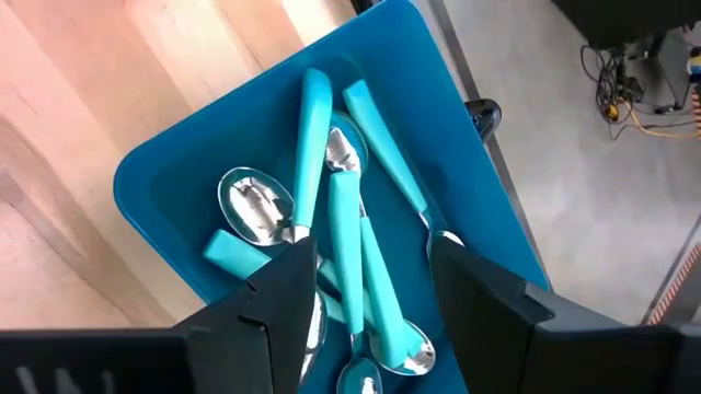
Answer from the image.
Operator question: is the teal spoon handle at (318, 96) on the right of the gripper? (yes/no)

no

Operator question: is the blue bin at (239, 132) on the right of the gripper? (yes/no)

no

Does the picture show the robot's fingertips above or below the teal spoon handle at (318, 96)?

In the picture, the robot's fingertips are below the teal spoon handle at (318, 96).

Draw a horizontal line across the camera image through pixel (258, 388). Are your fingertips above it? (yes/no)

Yes.

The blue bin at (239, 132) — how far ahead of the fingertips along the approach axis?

12.1 cm from the fingertips.

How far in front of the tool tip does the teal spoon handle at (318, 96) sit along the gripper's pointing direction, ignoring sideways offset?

13.3 cm along the approach axis.

